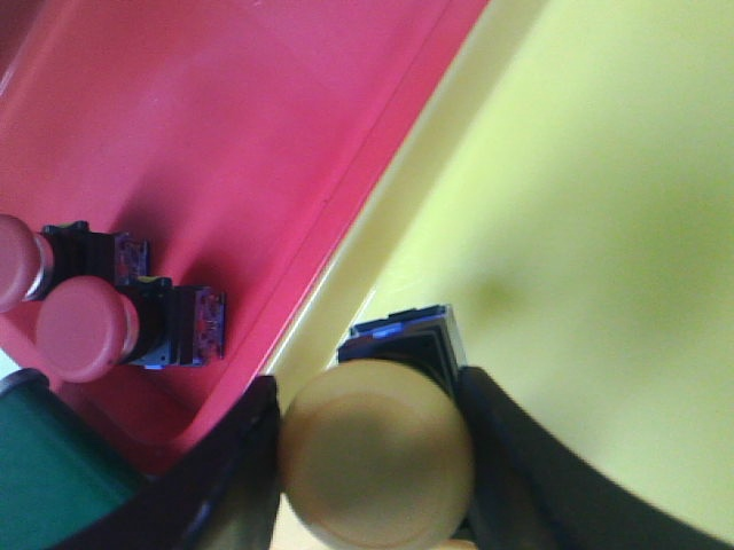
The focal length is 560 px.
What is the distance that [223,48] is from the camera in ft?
0.94

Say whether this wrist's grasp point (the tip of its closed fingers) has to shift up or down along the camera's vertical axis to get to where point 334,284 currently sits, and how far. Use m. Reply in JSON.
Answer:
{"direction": "up", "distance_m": 0.022}

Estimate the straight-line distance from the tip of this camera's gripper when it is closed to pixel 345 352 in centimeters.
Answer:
1.5

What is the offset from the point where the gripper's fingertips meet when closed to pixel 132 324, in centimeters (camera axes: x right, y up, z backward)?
(-8.8, 0.9, -9.2)

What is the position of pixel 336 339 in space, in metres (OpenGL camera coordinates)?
(-0.012, -0.035, -0.255)

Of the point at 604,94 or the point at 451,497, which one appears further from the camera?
the point at 604,94

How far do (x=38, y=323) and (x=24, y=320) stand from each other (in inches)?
3.32

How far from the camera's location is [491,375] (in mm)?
236

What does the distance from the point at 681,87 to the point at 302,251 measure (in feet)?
0.53

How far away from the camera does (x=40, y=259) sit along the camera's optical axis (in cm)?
22.1

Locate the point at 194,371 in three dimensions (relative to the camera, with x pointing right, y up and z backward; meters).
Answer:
(-0.082, -0.053, -0.273)

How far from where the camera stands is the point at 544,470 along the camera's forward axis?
0.08 meters

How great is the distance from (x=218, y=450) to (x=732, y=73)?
0.23 metres

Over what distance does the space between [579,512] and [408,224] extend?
0.621ft

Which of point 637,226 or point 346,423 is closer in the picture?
point 346,423

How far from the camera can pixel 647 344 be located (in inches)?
8.64

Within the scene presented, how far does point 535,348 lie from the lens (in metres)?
0.23

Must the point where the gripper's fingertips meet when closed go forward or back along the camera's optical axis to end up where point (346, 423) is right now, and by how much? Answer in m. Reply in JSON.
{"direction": "back", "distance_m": 0.022}

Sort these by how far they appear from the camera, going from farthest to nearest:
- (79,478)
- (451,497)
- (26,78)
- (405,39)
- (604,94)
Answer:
(26,78)
(405,39)
(604,94)
(79,478)
(451,497)

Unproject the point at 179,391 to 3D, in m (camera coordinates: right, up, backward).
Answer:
(-0.089, -0.063, -0.275)

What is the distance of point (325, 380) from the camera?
0.10 m

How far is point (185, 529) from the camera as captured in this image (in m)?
0.07

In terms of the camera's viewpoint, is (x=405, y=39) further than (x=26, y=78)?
No

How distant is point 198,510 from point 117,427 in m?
0.20

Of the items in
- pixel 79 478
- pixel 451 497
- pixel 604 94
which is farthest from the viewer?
pixel 604 94

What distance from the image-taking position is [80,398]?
250 mm

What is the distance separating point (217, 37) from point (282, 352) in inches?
6.51
